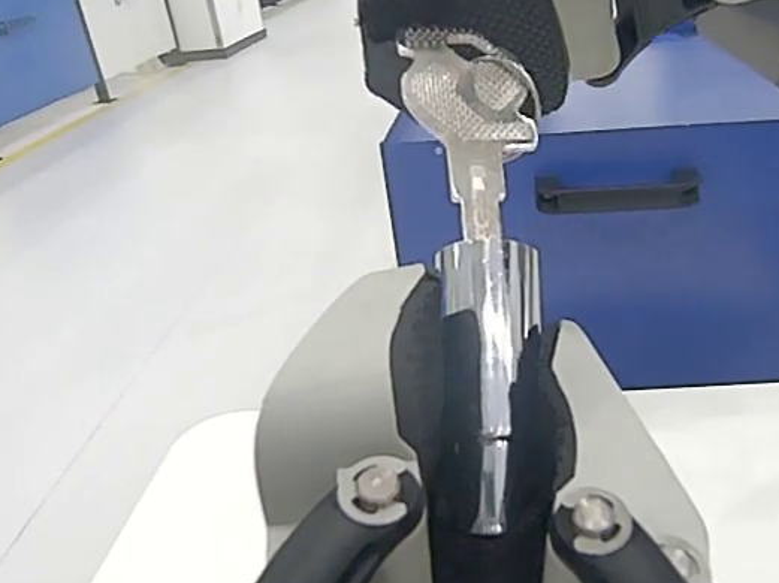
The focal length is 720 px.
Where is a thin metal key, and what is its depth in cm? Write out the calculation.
Pixel: (462, 90)
Edge pixels: (440, 140), (537, 98)
Apparent size = √((537 - 440)² + (140 - 98)²) = 106 px
Real size ≈ 2.2 cm
Depth = focal length × real size / apparent size = 720 × 2.2 / 106 = 14.9 cm
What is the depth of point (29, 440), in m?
1.64
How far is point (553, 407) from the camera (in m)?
0.11
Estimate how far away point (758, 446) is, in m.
0.57
